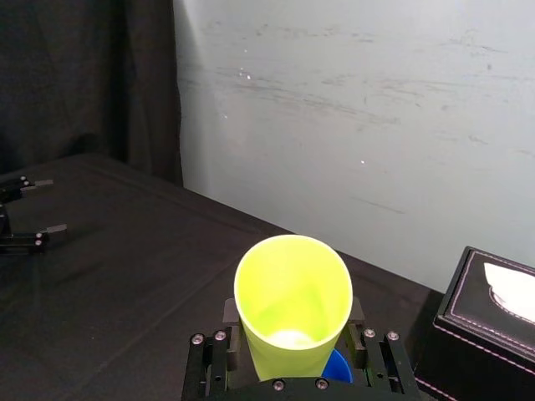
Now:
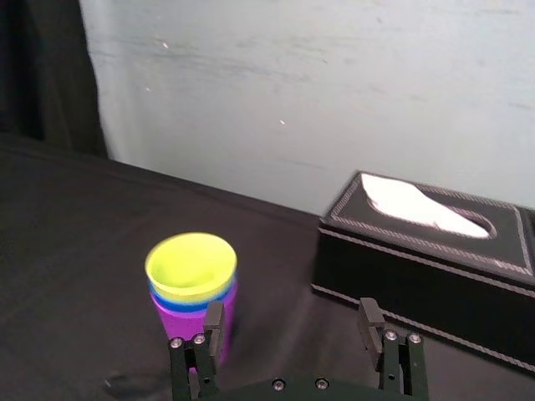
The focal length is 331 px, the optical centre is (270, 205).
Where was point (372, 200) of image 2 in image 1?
[498, 296]
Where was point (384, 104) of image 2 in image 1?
[484, 155]
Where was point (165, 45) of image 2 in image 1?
[248, 77]
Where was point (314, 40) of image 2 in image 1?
[409, 83]
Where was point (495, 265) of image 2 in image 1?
out of view
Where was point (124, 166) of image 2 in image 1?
[201, 199]
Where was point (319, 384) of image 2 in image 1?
on the gripper
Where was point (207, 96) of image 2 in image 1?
[285, 129]
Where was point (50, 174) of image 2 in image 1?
[136, 203]
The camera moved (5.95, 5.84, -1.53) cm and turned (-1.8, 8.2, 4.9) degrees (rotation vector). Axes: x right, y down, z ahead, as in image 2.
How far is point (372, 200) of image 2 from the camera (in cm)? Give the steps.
Match in image 1: (498, 296)
Lens distortion: small
Corrected for the turn = (498, 296) rotated by (1.8, -8.2, -4.9) degrees = (438, 262)
Disparity in x = 438 - 372 = 66 px
Pixels from centre = 438 - 270 = 168 px
Depth = (focal length * move right - pixels from centre * move ahead) / disparity = (331 * 5.95 - 168 * (-1.53)) / 66 = (1969.45 - (-257.04)) / 66 = 2226.49 / 66 = 33.7 cm
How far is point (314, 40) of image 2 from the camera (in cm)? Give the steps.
Match in image 1: (409, 83)
Lens distortion: small
Corrected for the turn = (409, 83) rotated by (1.8, -8.2, -4.9) degrees = (347, 68)
Disparity in x = 347 - 314 = 33 px
Pixels from centre = 347 - 270 = 77 px
Depth = (focal length * move right - pixels from centre * move ahead) / disparity = (331 * 5.95 - 77 * (-1.53)) / 33 = (1969.45 - (-117.81)) / 33 = 2087.26 / 33 = 63.3 cm
